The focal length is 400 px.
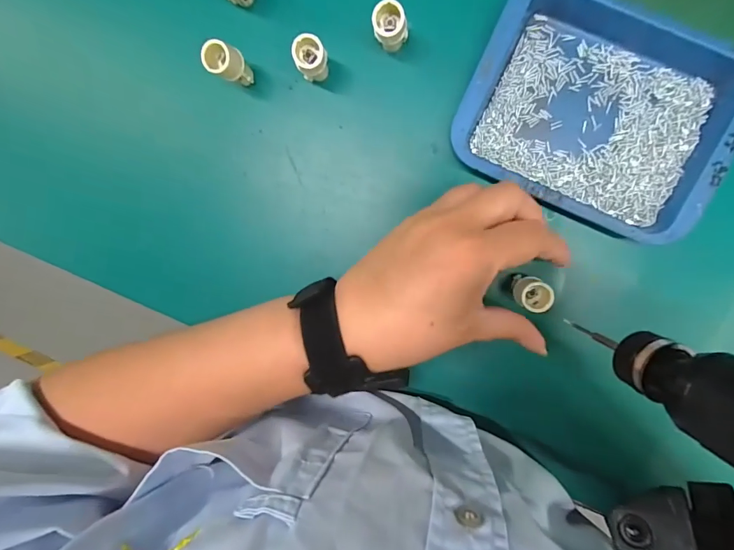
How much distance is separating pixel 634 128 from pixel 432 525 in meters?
0.26

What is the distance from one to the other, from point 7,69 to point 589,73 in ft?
3.92

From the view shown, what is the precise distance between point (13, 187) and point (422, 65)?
1.29m

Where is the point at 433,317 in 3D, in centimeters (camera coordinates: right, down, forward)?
(3.4, 2.2, 20.7)

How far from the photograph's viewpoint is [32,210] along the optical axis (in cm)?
115.7

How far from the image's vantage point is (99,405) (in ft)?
0.73

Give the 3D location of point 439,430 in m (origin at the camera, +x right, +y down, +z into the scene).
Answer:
(0.046, 0.099, 0.255)

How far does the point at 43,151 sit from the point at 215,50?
115.1cm

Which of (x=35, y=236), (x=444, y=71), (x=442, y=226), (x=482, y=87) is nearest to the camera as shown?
(x=442, y=226)

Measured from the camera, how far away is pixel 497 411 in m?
0.30

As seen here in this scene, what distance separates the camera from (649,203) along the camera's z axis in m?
0.26

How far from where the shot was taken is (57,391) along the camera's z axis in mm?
227

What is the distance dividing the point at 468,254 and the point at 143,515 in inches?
7.59

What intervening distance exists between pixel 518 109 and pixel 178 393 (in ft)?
0.91

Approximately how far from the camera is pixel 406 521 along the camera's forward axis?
16.4cm

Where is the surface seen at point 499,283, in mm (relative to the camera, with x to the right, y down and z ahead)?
(95, 6, 287)

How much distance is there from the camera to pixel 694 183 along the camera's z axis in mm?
242

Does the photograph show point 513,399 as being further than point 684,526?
Yes

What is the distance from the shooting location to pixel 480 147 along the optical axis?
0.865 ft

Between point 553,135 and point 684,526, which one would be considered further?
point 553,135

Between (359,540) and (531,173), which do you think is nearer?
(359,540)

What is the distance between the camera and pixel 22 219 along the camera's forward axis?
114.1 cm

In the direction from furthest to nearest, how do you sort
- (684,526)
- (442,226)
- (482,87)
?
(482,87) > (442,226) > (684,526)
